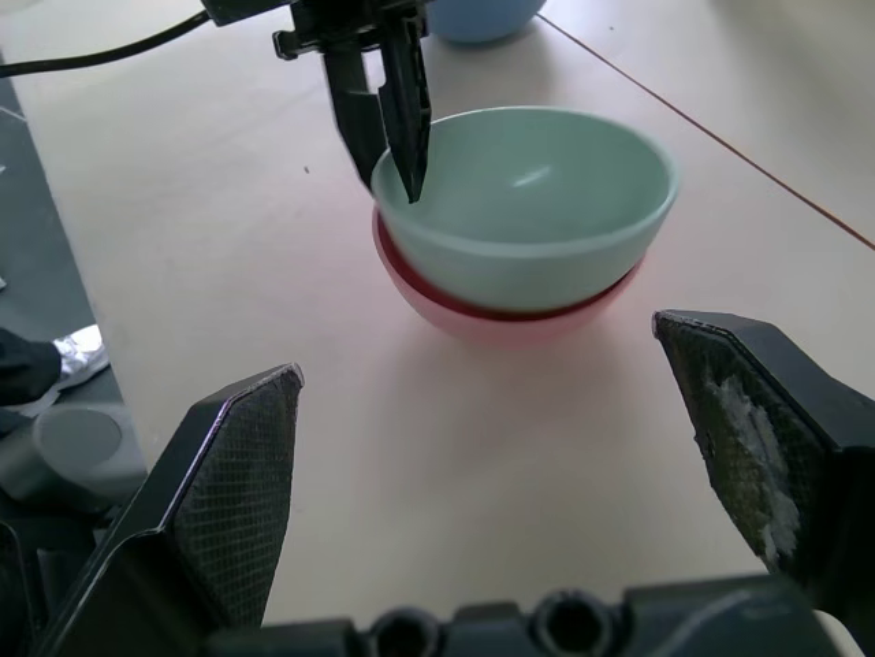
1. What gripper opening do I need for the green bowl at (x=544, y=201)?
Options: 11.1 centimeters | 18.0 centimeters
11.1 centimeters
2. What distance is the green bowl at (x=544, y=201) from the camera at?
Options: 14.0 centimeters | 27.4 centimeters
27.4 centimeters
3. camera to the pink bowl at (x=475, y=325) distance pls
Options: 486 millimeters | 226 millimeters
226 millimeters
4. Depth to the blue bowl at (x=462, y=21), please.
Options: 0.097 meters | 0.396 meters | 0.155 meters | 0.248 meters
0.396 meters
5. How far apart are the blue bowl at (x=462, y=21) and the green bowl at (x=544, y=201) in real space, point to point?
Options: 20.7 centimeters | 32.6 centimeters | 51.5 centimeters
20.7 centimeters
